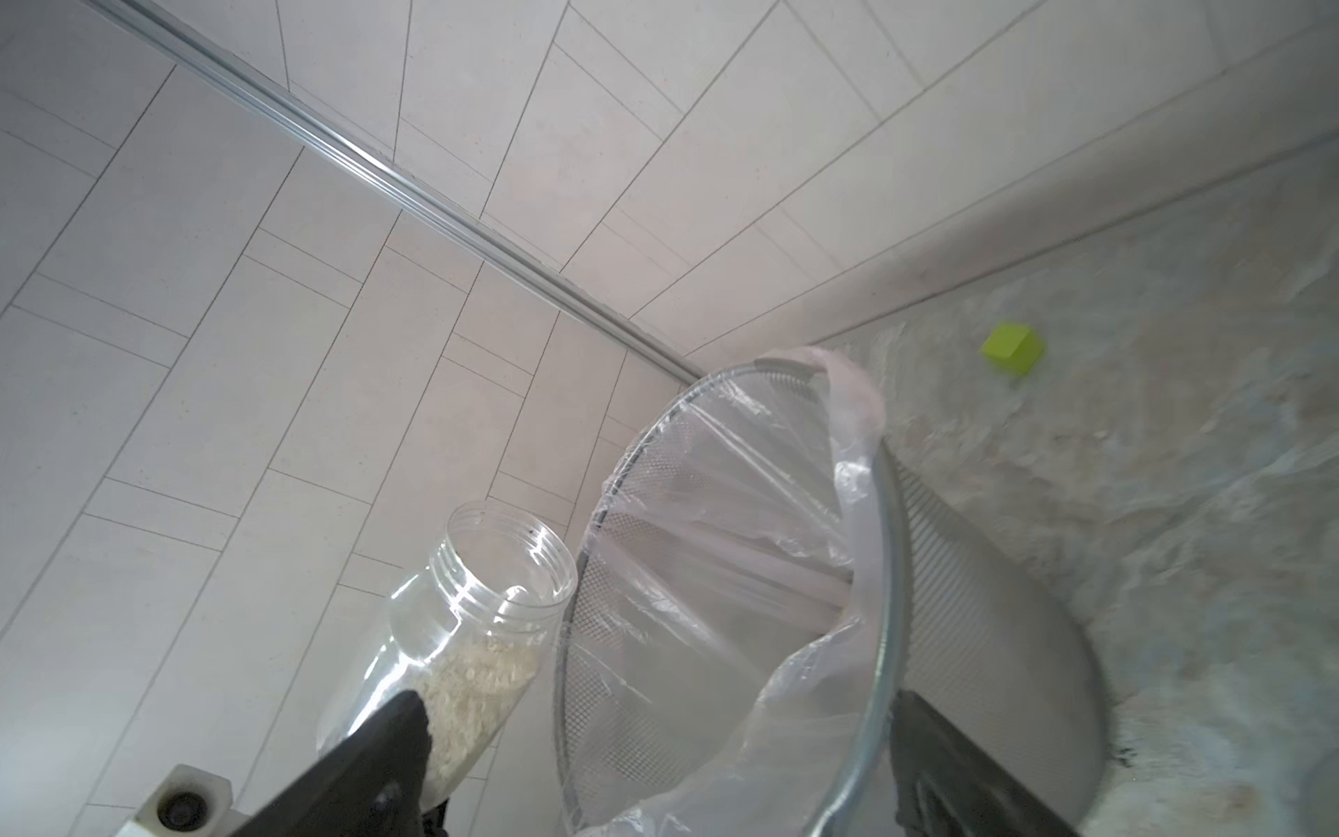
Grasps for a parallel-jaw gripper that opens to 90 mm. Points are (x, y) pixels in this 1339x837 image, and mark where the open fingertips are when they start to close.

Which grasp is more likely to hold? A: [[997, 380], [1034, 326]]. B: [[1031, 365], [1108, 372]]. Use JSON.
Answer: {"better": "A", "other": "finger_hits_object"}

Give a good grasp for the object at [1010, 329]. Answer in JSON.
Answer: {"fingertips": [[976, 386], [1046, 312]]}

